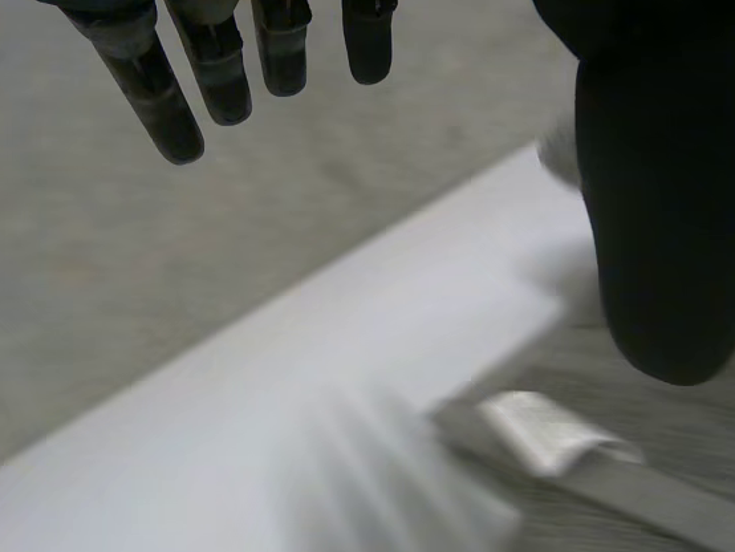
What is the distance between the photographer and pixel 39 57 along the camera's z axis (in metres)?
0.552

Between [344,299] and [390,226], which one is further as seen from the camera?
[390,226]

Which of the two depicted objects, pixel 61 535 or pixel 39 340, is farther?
pixel 39 340

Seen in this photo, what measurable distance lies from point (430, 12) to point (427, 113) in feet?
0.435

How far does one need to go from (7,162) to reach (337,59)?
39.1cm

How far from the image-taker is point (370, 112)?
2.293 ft

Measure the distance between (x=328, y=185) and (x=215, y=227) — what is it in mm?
155

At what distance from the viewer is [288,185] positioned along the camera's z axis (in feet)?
2.216

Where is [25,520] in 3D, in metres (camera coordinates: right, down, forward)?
(-0.283, 0.204, 0.439)

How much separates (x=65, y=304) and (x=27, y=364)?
0.261 feet

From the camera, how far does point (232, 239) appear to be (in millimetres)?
662

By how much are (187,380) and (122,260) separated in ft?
0.581

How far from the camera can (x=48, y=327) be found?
60.3cm

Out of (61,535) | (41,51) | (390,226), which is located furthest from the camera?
(390,226)

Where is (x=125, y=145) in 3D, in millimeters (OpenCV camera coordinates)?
(-273, -148, 597)

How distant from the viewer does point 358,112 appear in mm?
692

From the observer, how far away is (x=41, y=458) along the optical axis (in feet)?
1.756

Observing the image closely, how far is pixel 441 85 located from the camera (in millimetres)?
730

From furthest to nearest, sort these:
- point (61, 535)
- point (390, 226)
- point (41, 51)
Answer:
1. point (390, 226)
2. point (41, 51)
3. point (61, 535)

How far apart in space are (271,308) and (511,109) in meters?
0.467

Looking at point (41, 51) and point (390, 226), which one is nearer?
point (41, 51)

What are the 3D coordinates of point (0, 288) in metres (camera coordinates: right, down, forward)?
(-0.399, 0.014, 0.578)

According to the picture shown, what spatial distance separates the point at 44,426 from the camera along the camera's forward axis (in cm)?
61.5
